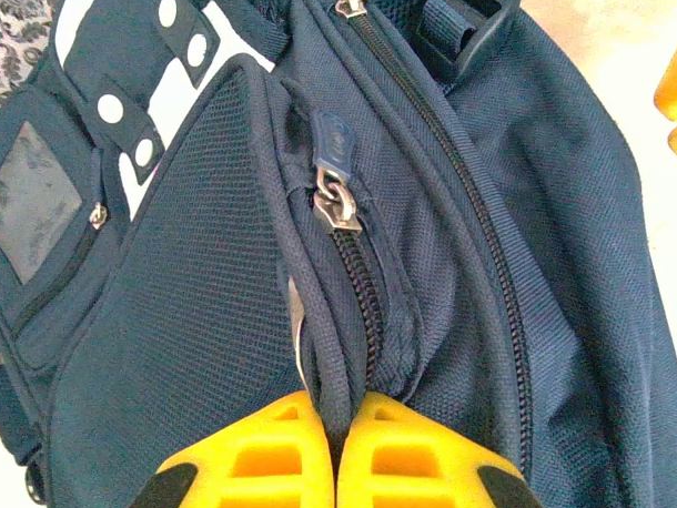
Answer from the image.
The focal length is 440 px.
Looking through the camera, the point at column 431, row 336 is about 9.4 centimetres away.
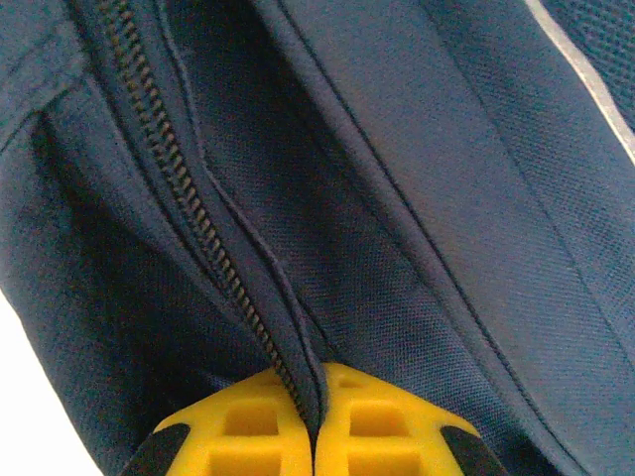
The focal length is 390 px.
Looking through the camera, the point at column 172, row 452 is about 5.7 centimetres away.
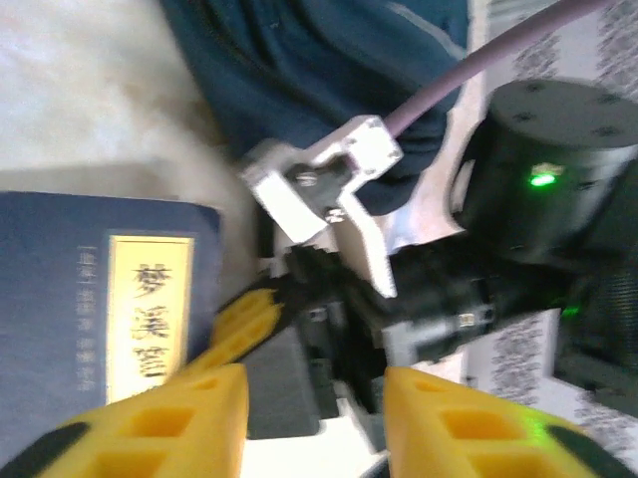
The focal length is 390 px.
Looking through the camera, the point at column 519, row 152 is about 14.4 centimetres away.
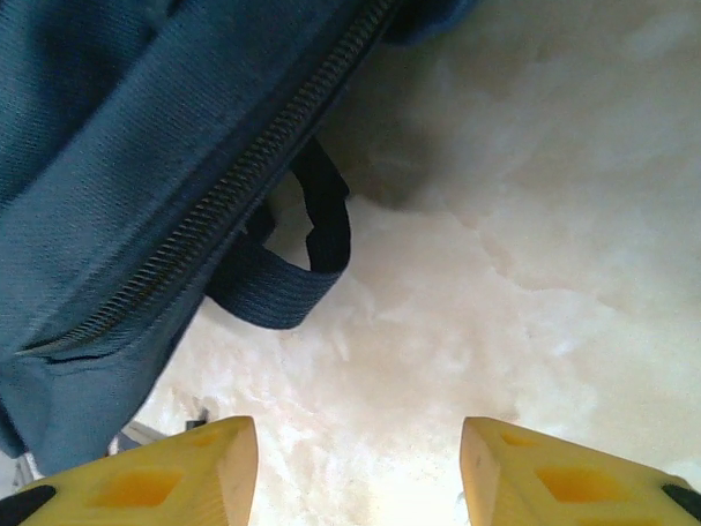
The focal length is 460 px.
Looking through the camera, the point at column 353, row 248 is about 22.0 centimetres away.
